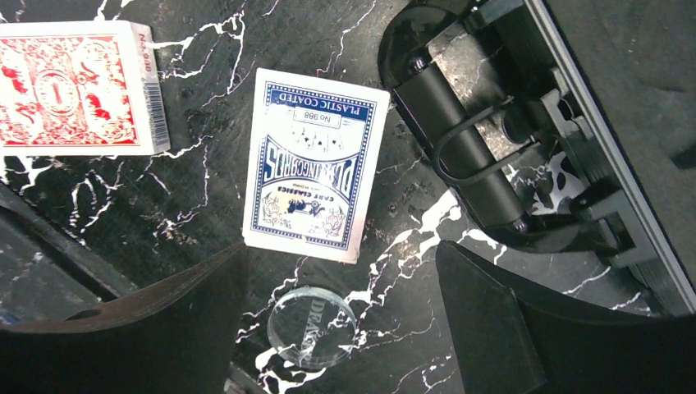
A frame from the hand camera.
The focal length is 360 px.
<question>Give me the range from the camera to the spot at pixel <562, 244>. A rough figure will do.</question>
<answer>Looks like 7 inches.</answer>
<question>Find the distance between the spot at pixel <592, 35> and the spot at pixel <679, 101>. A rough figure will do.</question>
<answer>Around 2 inches, point to point.</answer>
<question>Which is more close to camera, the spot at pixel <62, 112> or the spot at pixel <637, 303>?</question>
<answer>Should be the spot at pixel <62, 112>.</answer>
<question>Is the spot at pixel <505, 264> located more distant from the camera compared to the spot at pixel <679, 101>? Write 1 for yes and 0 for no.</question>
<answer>1</answer>
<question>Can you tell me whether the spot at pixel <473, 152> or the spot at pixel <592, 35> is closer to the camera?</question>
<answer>Should be the spot at pixel <592, 35>.</answer>
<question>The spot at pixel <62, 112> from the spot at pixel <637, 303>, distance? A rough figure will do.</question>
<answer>That's roughly 14 inches.</answer>
